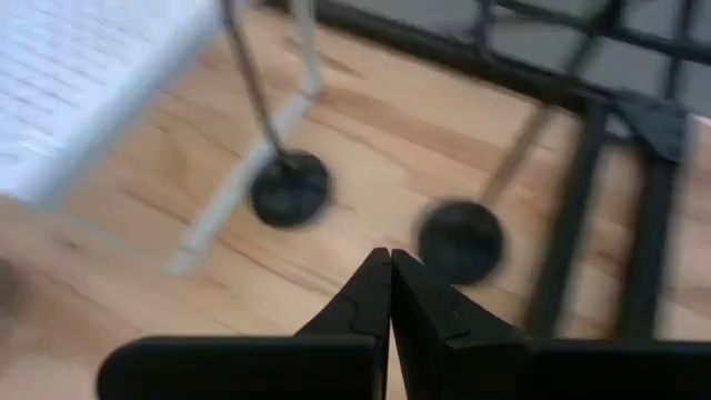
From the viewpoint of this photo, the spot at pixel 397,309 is 9 centimetres away.
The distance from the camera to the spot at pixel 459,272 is 26 centimetres.
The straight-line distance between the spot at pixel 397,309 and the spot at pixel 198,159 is 28 centimetres.
